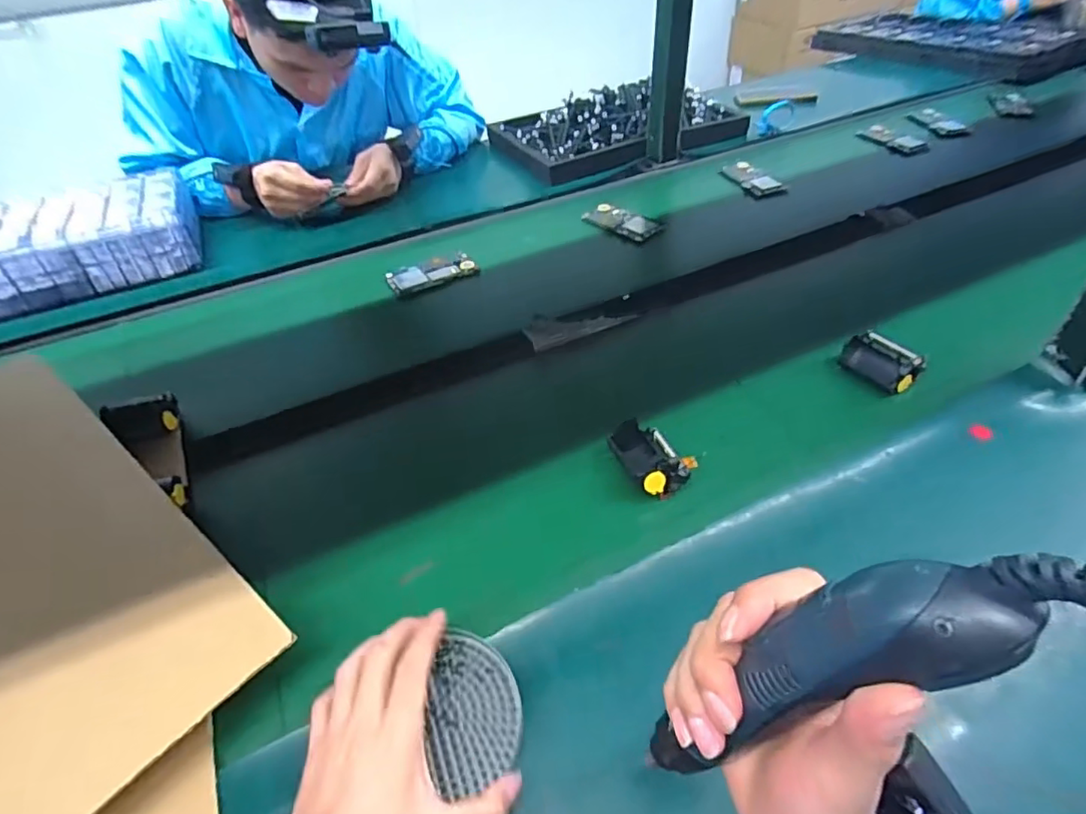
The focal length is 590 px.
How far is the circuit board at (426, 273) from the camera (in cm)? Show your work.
Endpoints: (388, 287), (476, 262)
True size ≈ 13.1 cm
Size in the image = √((476 − 388)² + (287 − 262)²) = 91 px
Distance from the camera = focal length × true size ÷ size in the image = 590 × 13.1 ÷ 91 = 84.9 cm
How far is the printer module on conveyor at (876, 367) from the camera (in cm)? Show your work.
Endpoints: (844, 344), (915, 381)
True size ≈ 8.6 cm
Size in the image = √((915 − 844)² + (381 − 344)²) = 80 px
Distance from the camera = focal length × true size ÷ size in the image = 590 × 8.6 ÷ 80 = 63.4 cm
